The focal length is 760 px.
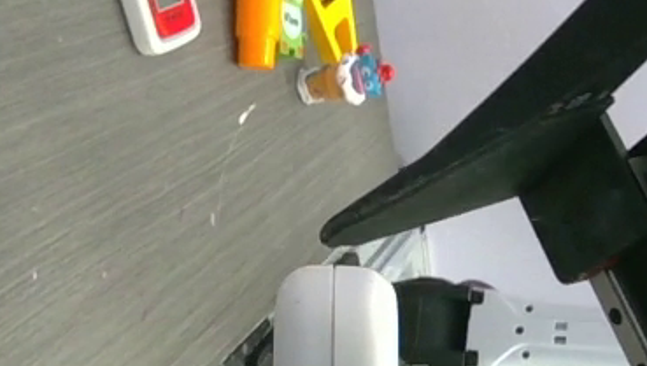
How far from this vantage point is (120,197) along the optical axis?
446mm

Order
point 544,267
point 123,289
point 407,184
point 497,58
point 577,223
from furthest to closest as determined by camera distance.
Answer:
point 544,267 → point 497,58 → point 123,289 → point 577,223 → point 407,184

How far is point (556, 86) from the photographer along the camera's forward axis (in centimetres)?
20.6

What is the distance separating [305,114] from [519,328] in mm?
255

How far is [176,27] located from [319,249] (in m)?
0.264

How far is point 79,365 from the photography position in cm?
40.8

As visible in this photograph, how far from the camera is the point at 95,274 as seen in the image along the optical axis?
1.388 feet

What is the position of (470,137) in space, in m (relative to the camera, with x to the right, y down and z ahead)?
(0.042, -0.013, 0.215)

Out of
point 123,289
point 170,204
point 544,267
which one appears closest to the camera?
point 123,289

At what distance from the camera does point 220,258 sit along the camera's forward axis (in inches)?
20.98

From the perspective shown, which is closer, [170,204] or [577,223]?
[577,223]

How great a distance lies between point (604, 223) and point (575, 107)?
0.042m

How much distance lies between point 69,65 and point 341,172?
0.342 metres

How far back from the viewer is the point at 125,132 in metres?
0.453

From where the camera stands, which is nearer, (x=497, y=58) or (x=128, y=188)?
(x=128, y=188)

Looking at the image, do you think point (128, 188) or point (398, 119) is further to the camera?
point (398, 119)

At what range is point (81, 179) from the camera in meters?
0.419

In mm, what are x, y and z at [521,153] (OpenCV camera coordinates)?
(59, -9, 225)

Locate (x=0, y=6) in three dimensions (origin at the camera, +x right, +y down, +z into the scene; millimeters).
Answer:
(-153, -83, 378)

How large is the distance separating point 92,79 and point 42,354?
151 millimetres

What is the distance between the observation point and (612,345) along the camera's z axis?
52.7 cm

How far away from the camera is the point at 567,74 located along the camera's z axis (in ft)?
0.672

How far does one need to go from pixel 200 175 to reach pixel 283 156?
0.116 metres
